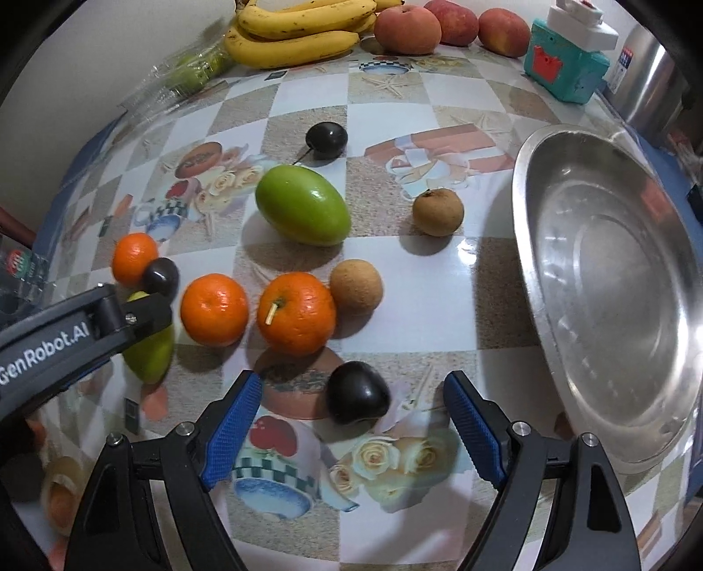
In this photo, of pixel <375, 235> and the dark round plum near <358, 399>, the more distant one is pixel <375, 235>.
From the lens, pixel <494, 366> is about 12cm away.
Measured from the camera, pixel <329, 401> is 11cm away.
